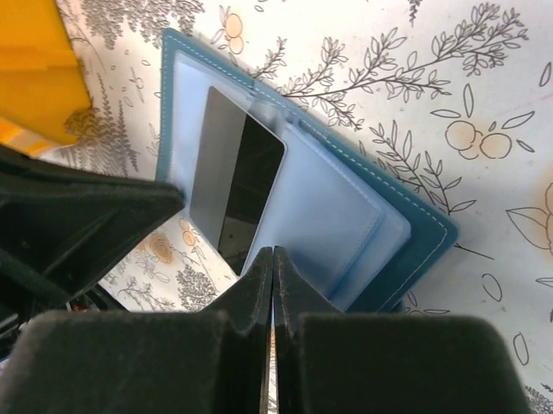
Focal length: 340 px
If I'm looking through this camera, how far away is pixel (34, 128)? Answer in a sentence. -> Pixel (34, 128) sits 8.6 inches from the camera.
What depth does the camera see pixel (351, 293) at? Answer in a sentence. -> Pixel (351, 293) has a depth from the camera of 5.6 inches.
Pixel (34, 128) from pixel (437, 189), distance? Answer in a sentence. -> The vector from pixel (34, 128) to pixel (437, 189) has a length of 9.5 inches.
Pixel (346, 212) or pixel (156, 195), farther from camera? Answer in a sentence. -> Of the two, pixel (346, 212) and pixel (156, 195), the farther is pixel (156, 195).
